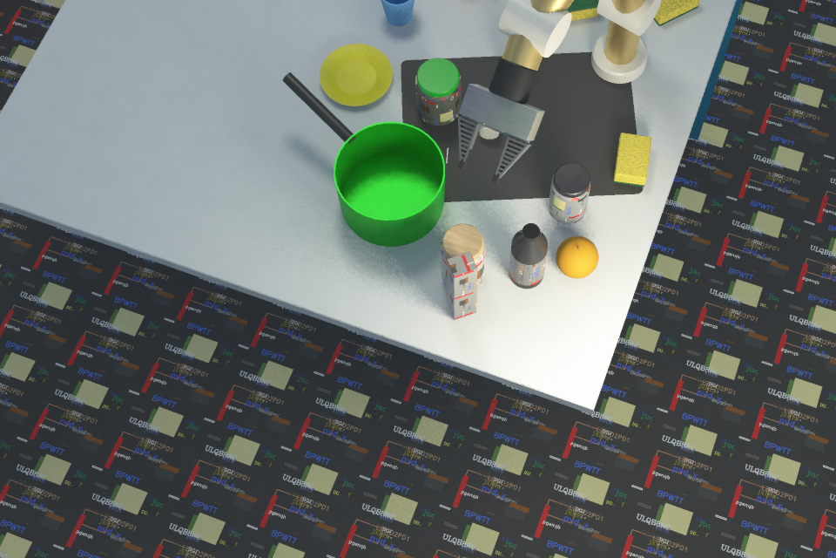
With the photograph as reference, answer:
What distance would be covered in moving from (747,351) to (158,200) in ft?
4.65

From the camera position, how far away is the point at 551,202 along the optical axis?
2.49m

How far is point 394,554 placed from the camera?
3.00 meters

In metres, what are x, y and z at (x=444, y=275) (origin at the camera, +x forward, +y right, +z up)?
(2.449, 0.047, 0.005)

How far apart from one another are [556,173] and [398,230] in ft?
0.98

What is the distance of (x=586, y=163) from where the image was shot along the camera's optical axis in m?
2.58

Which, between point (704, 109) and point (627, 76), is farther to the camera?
point (704, 109)

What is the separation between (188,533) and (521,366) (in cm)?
100.8

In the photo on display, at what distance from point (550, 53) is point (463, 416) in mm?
1140

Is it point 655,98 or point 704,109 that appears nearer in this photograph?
point 655,98

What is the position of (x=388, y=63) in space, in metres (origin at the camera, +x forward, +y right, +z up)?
(2.665, -0.057, 0.418)

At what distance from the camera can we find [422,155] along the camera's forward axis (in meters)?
2.56

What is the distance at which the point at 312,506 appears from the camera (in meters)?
3.05

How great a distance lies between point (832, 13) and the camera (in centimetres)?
353.5

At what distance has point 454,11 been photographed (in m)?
2.73

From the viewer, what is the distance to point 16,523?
10.018 ft

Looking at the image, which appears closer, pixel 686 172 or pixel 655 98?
pixel 655 98
